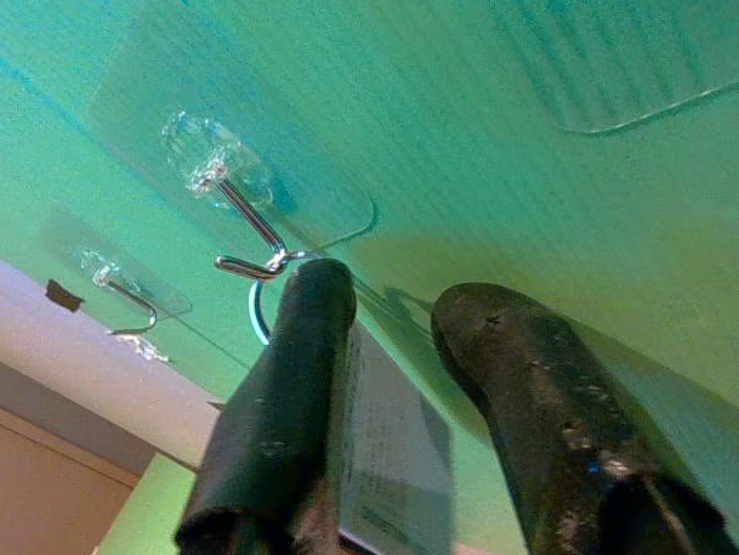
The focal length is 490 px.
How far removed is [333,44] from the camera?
6.9cm

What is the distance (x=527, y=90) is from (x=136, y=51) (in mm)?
65

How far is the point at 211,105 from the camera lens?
8.7 cm

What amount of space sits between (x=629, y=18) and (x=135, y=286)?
16.9cm

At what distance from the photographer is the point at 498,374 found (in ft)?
0.259

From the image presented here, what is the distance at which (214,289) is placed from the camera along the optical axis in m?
0.152

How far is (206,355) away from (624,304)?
0.175 metres

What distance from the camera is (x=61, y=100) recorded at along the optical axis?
10.0 cm

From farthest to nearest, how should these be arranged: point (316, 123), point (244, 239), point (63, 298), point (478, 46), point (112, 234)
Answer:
1. point (63, 298)
2. point (112, 234)
3. point (244, 239)
4. point (316, 123)
5. point (478, 46)

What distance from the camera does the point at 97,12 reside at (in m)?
0.079

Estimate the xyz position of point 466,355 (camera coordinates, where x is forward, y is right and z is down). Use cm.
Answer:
(8.9, 1.8, 1.4)

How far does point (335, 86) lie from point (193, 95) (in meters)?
0.029

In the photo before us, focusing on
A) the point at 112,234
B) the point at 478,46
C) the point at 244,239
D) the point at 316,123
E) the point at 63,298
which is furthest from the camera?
the point at 63,298

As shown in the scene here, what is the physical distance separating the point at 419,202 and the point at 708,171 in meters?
0.042

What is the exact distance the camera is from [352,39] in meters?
0.068

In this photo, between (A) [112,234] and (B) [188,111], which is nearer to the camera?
(B) [188,111]

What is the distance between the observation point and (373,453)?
0.109 m

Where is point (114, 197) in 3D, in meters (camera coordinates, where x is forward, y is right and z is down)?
(0.126, -0.066, -0.021)

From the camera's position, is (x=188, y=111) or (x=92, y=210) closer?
(x=188, y=111)

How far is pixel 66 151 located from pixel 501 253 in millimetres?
104

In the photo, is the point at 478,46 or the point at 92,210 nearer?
the point at 478,46

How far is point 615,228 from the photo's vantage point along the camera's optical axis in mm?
74

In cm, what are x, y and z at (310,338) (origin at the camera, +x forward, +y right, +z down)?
(8.3, -1.0, 1.0)
